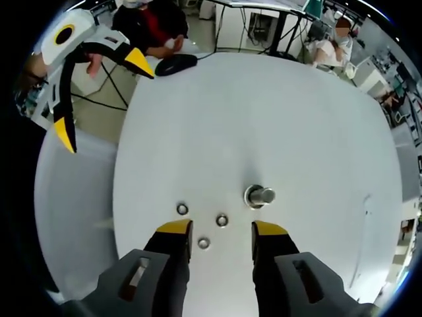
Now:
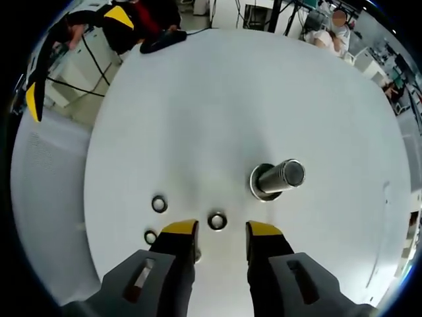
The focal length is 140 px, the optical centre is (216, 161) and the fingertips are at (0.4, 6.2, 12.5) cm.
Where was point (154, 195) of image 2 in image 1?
[178, 203]
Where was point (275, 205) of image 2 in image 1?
[261, 213]
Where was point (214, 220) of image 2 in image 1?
[220, 219]
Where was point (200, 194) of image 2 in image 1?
[210, 201]
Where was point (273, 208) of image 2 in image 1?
[260, 215]
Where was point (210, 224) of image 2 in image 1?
[217, 223]
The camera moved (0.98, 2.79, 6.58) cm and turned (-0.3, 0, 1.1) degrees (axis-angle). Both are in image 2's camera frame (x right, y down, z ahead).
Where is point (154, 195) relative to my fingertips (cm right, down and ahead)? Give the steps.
In image 1: (178, 203)
Lens distortion: too large to triangulate
Depth by eye ~ 14.0 cm
Right of the camera ~ -6.7 cm
Down from the camera ~ 3.7 cm
From the fingertips = (right, down, depth) - fingertips = (-6.7, 3.7, 14.0) - (0.4, 6.2, 12.5) = (-7.1, -2.5, 1.5) cm
Between the fingers? no
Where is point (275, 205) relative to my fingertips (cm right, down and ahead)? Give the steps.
In image 1: (261, 213)
Lens distortion: small
Without the rotation = (261, 213) rotated by (0.3, 0, -1.1) degrees = (262, 211)
Disparity in x = 262 - 275 = -13 px
Pixels from centre = 262 - 216 = 46 px
Depth = (focal length * move right - pixels from centre * move ahead) / disparity = (140 * 0.98 - 46 * 6.58) / (-13) = (137.2 - 302.68) / (-13) = -165.48 / (-13) = 12.7 cm
Right of the camera ~ 6.0 cm
Down from the camera ~ 4.5 cm
From the fingertips = (right, down, depth) - fingertips = (6.0, 4.5, 12.7) - (0.4, 6.2, 12.5) = (5.6, -1.7, 0.2) cm
Between the fingers? no
